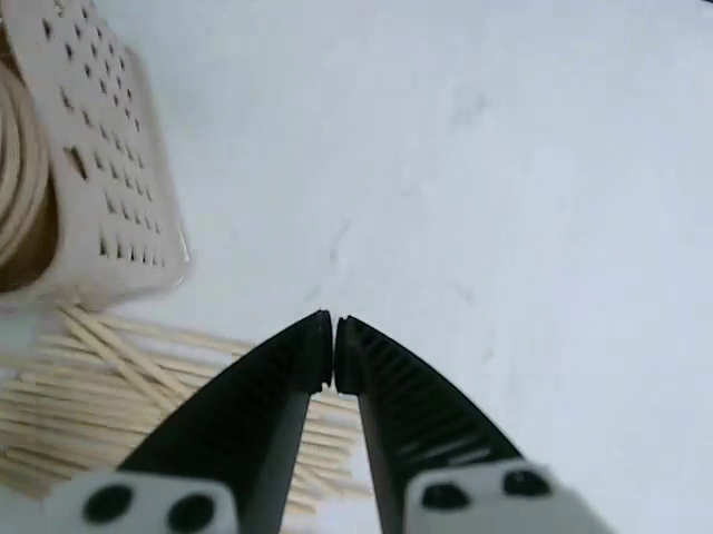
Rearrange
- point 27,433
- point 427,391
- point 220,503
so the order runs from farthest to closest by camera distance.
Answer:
point 27,433 → point 427,391 → point 220,503

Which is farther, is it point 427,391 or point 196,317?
point 196,317

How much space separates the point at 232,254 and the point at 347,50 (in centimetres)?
13.6

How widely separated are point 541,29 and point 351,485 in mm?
293

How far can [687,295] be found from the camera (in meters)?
0.312

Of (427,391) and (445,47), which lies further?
(445,47)

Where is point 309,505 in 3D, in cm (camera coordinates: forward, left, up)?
(28.7, 2.3, -13.8)

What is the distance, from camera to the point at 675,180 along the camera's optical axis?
31.3 cm

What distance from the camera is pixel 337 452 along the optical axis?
0.289m

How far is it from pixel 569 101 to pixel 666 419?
0.202 m

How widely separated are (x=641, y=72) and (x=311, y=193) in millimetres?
218

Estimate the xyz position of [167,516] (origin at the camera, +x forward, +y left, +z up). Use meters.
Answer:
(0.071, 0.026, -0.036)

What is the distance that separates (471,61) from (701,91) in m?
0.149

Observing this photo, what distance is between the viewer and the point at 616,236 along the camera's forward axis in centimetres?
30.8

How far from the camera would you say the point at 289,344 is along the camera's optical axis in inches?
4.86

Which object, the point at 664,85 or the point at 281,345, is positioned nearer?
the point at 281,345

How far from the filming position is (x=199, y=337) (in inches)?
11.11

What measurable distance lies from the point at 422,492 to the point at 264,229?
8.90 inches

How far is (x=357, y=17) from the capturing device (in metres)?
0.297

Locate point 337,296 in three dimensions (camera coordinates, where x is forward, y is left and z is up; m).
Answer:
(0.290, 0.008, -0.020)

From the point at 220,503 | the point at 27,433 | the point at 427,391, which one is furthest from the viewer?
the point at 27,433

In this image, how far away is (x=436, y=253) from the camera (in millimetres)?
297

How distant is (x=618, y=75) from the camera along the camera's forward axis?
31.2 centimetres
